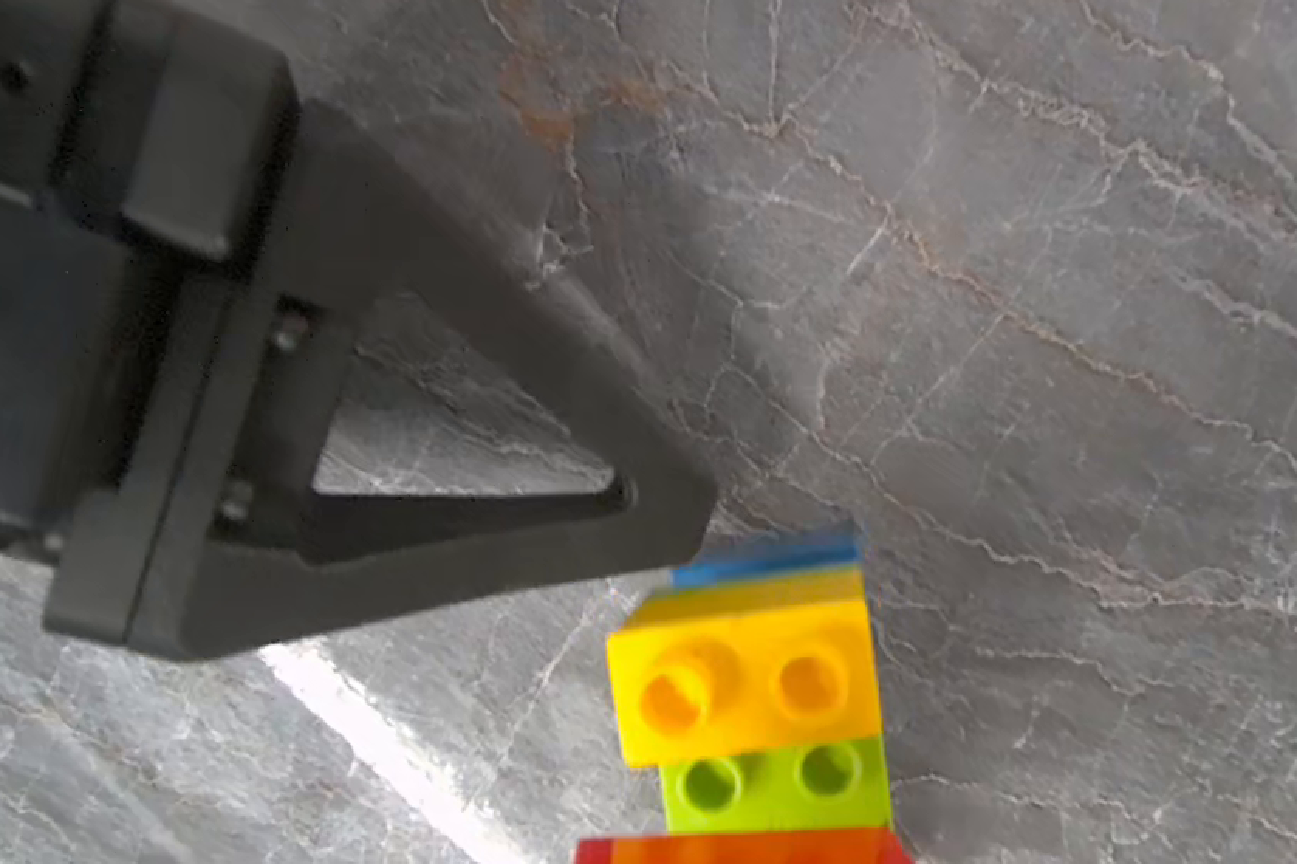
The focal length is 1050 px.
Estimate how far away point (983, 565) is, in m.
0.188
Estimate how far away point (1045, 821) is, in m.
0.192
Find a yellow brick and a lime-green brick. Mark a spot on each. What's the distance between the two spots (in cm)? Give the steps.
Yellow brick: at (742, 665), depth ≈ 12.3 cm
Lime-green brick: at (814, 787), depth ≈ 13.2 cm
Difference in the image plane ≈ 1.8 cm
Depth difference = 13.2 - 12.3 = 0.9 cm
Distance = √(difference in the image plane² + depth difference²) = √(1.8² + 0.9²) = 2.0 cm
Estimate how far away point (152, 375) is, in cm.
12.4
